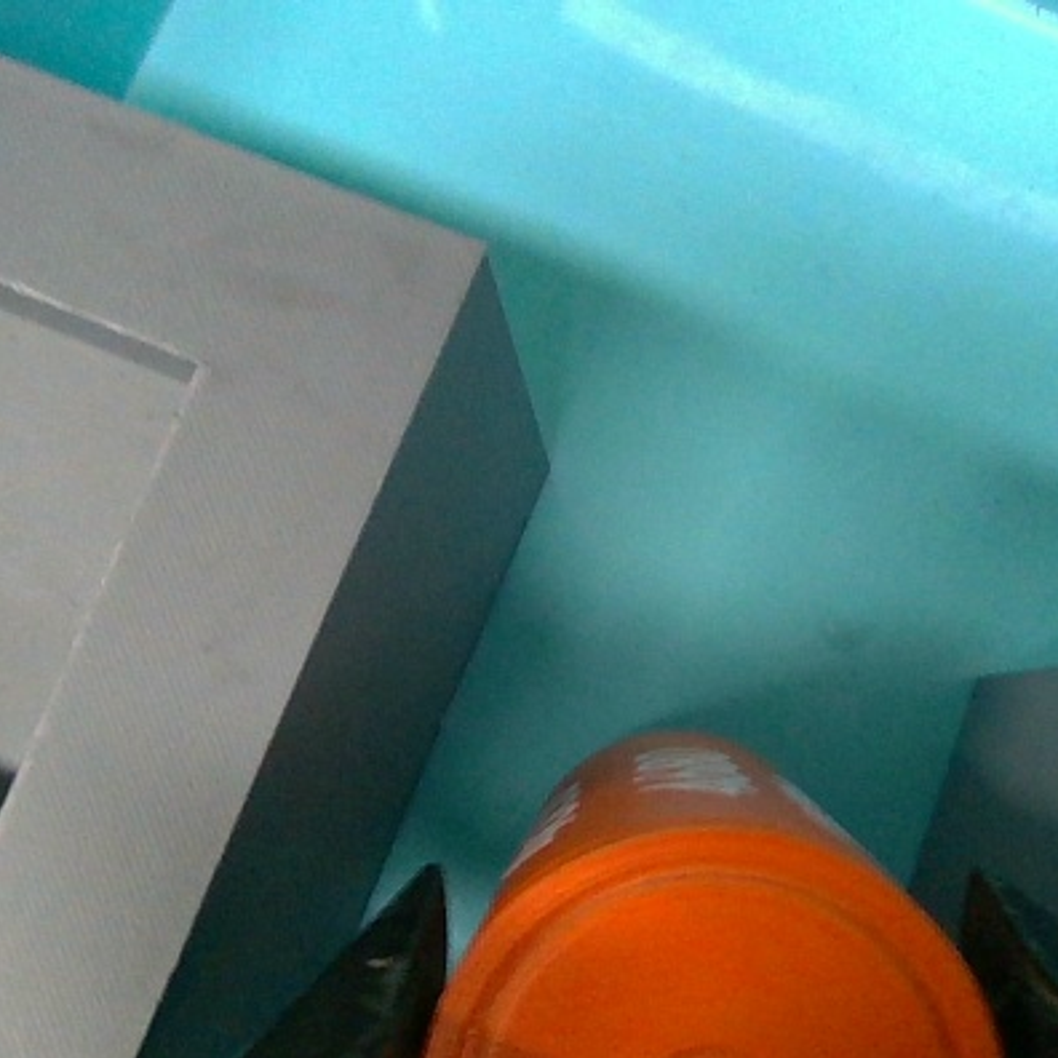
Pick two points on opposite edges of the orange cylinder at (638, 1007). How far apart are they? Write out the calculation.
Real size ≈ 4.1 cm
Endpoints: (439, 1007), (987, 1007)
Apparent size = 987 - 439 = 548 px
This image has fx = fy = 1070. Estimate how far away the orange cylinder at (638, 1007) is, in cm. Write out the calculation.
Distance = focal length × real size / apparent size = 1070 × 4.1 / 548 = 8.0 cm
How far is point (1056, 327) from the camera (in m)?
0.173
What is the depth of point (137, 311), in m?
0.095
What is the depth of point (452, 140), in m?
0.177
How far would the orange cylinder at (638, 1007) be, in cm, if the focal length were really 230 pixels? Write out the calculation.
Distance = focal length × real size / apparent size = 230 × 4.1 / 548 = 1.7 cm
